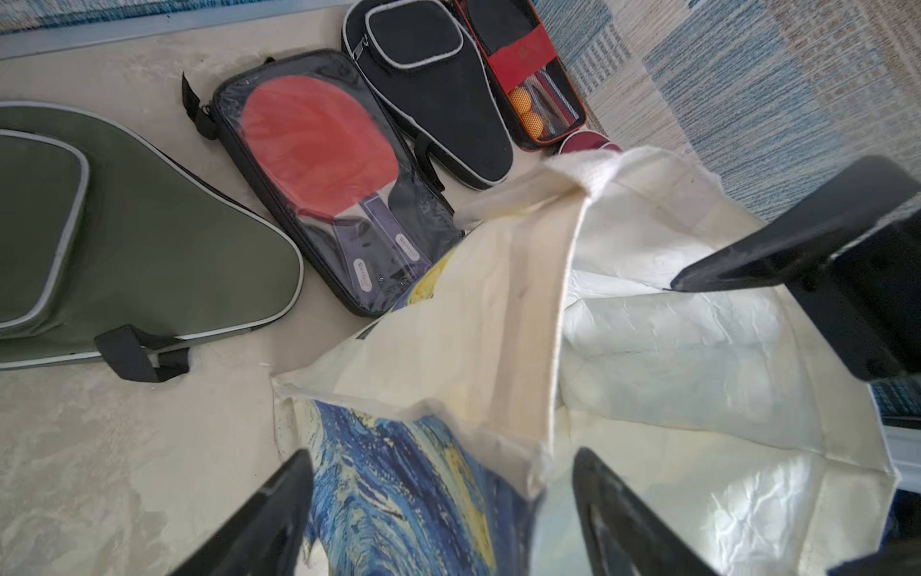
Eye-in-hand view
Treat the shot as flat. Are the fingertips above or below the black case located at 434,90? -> In the shot, the fingertips are below the black case located at 434,90.
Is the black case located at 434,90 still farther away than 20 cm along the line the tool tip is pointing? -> Yes.
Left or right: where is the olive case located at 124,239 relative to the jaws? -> Pretty sure it's left.
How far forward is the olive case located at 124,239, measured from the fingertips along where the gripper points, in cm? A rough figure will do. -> About 19 cm along the axis.
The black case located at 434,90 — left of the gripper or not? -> Yes.
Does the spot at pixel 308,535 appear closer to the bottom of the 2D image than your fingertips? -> Yes.
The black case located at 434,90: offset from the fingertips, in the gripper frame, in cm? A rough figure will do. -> Shift 1 cm to the left, 10 cm up and 42 cm forward.
